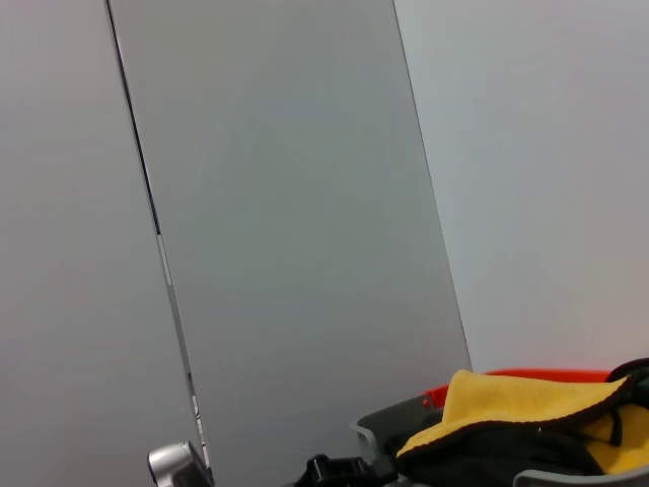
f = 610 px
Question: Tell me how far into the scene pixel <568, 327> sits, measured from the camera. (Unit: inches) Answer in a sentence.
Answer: Looking through the camera, pixel <568, 327> is about 28.1 in away.

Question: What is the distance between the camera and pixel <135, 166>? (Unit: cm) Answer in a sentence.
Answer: Relative to the camera, pixel <135, 166> sits at a depth of 77.3 cm.

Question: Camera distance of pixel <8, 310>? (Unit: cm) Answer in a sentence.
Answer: The distance from the camera to pixel <8, 310> is 73.0 cm.

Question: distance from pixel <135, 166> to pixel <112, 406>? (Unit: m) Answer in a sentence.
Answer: The Euclidean distance from pixel <135, 166> to pixel <112, 406> measures 0.294 m.

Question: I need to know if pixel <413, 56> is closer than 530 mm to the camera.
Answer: nope

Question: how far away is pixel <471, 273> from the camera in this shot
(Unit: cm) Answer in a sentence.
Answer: Seen from the camera, pixel <471, 273> lies at a depth of 84.5 cm.

